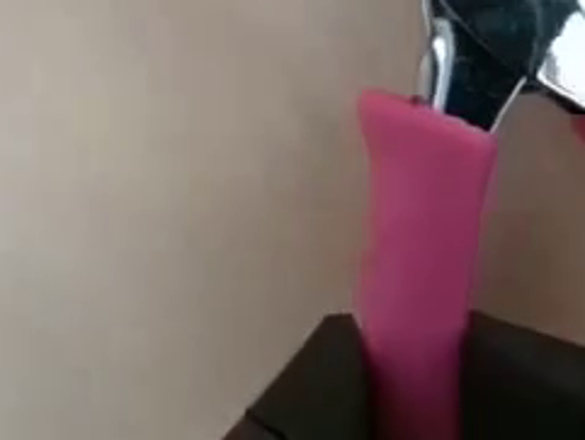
Input: What depth would a depth sensor at the camera report for point (76, 207) (cm)? Round it. Just the number.
Output: 12
Input: distance from camera to point (476, 122) (cm)? Round it. Just the number.
Output: 9
Input: How far is point (10, 341) from where the picture was taken (cm)? Round it. Just the number.
Output: 13
